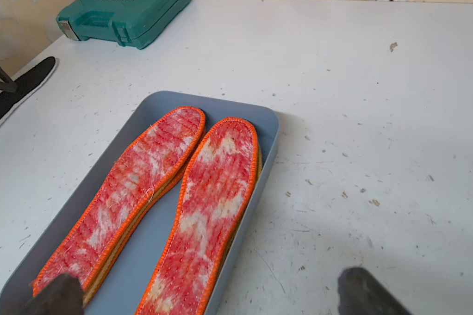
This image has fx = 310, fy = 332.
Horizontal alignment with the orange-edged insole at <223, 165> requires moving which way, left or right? Right, I think.
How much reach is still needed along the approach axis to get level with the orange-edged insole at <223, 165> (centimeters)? Roughly 20.3 cm.
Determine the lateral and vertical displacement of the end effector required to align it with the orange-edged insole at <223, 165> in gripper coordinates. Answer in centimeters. The gripper should go 1.7 cm to the right and 9.9 cm down.
